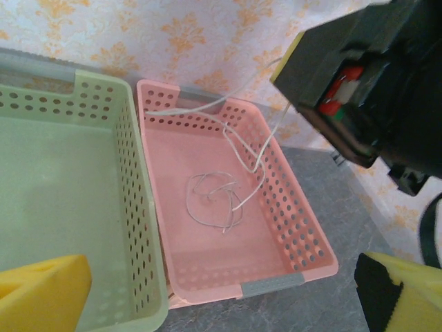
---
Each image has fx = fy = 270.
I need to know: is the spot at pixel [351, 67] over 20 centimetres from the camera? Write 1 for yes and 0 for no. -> 0
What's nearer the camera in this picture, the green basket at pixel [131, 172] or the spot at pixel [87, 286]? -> The spot at pixel [87, 286].
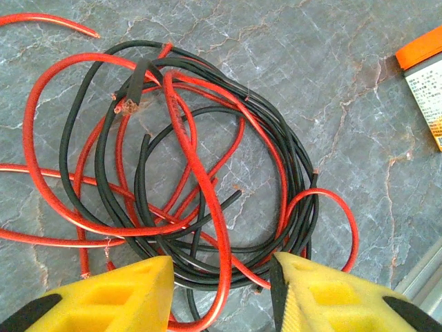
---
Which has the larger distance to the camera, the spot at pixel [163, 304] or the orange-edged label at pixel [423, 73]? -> The orange-edged label at pixel [423, 73].
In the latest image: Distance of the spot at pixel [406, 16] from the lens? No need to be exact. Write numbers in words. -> Twenty-eight centimetres.
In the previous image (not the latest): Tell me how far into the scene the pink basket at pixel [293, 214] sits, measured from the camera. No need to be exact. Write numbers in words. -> Thirty-eight centimetres.
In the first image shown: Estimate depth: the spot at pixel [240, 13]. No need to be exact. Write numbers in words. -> Thirty-five centimetres.
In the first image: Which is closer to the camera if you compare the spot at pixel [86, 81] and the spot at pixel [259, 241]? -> The spot at pixel [86, 81].
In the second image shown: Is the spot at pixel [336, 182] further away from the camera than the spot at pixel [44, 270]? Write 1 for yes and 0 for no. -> 1
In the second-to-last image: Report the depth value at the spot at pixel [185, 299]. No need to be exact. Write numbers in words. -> Twenty-two centimetres.
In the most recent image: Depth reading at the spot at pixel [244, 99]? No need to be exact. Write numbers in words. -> Seventeen centimetres.
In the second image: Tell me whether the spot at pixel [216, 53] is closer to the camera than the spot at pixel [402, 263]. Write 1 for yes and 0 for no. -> 1
